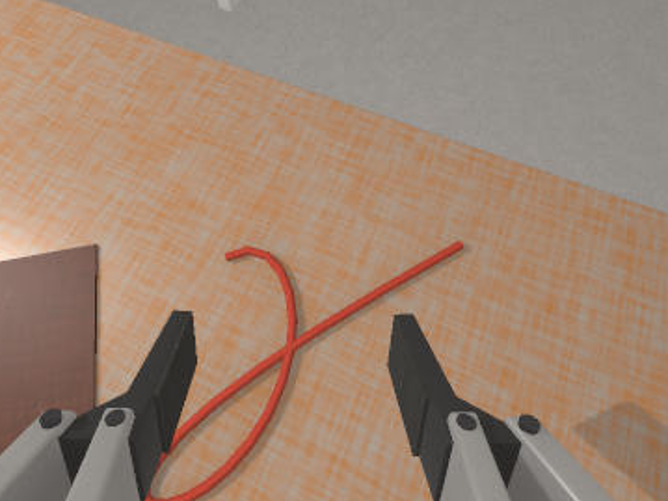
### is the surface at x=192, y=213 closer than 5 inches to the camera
no

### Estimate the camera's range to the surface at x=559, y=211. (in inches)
10.2 inches

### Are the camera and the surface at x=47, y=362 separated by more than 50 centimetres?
no

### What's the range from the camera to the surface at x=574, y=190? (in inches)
10.4 inches

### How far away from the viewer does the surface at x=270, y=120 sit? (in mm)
271 millimetres

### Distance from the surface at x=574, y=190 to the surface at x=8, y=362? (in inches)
13.5 inches

